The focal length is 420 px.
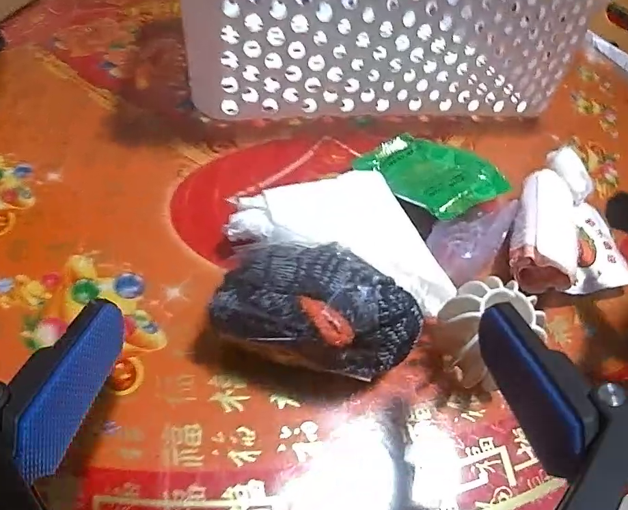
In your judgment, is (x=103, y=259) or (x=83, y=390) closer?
(x=83, y=390)

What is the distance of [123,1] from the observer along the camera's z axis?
42.4 cm

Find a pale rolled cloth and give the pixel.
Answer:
[540, 232]

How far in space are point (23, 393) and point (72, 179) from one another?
0.589ft

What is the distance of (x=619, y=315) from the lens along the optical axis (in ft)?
0.610

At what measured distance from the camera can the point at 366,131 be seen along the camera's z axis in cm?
27.1

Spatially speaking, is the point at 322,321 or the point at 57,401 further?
the point at 322,321

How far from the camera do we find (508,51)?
0.767 ft

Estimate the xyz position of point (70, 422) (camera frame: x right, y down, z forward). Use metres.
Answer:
(-0.052, 0.039, 0.077)

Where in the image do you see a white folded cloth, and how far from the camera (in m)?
(345, 220), 0.169 m

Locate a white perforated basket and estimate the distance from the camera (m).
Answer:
(379, 22), 0.199 m

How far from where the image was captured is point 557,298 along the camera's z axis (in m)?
0.192

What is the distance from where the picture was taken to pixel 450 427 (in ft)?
0.492

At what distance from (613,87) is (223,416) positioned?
60.7 centimetres

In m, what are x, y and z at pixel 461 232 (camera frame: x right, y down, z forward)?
(0.073, -0.010, 0.200)

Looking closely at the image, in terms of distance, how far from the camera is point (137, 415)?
13.9 cm

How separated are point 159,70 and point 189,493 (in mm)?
305

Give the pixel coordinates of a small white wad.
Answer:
(572, 168)

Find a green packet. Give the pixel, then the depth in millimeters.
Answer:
(434,172), 220 millimeters

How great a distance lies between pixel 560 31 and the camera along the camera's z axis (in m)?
0.225

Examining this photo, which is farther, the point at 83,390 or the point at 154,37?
the point at 154,37

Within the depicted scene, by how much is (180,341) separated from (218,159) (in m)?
0.118
